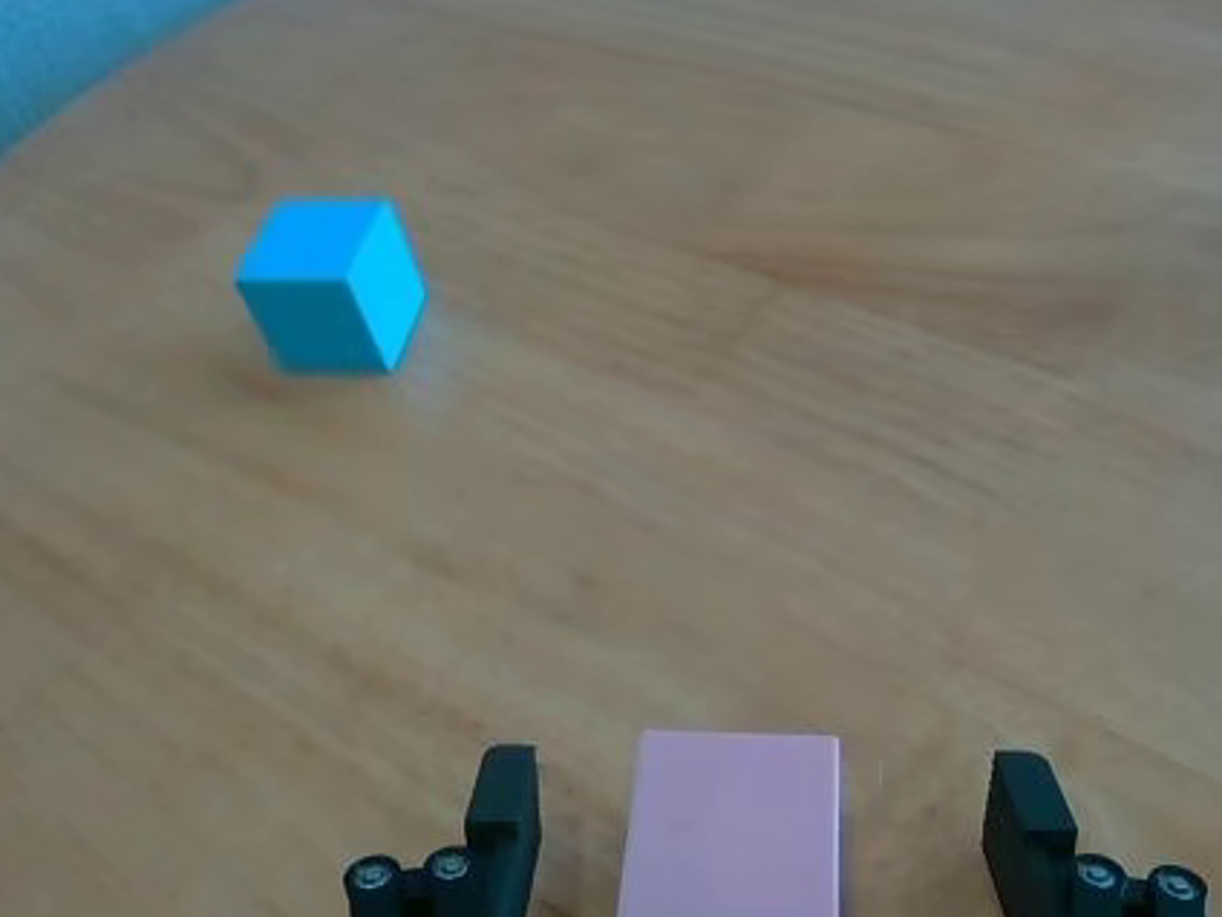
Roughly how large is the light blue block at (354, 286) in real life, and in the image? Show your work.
Actual span: about 4.6 cm
Edge pixels: (237, 286), (425, 286)
Span in the image = 425 - 237 = 188 px
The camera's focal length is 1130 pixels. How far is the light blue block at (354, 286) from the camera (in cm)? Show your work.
Depth = focal length * actual span / span in the image = 1130 * 4.6 / 188 = 27.6 cm
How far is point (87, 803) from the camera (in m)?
0.210
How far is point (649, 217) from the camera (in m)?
0.305
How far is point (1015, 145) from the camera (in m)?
0.304
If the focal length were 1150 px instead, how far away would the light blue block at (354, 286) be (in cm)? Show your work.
Depth = focal length * actual span / span in the image = 1150 * 4.6 / 188 = 28.1 cm
